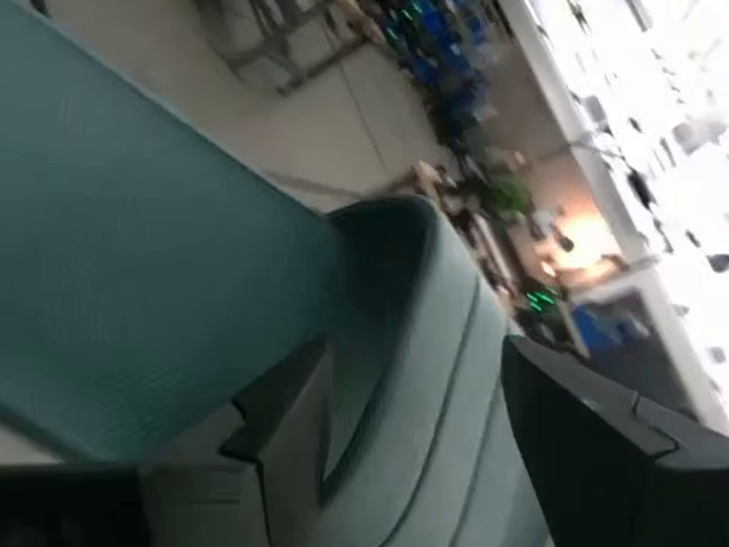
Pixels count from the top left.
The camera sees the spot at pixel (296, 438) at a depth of 71 millimetres.
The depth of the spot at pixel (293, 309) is 142 millimetres.
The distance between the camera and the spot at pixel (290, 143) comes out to 3336 millimetres.
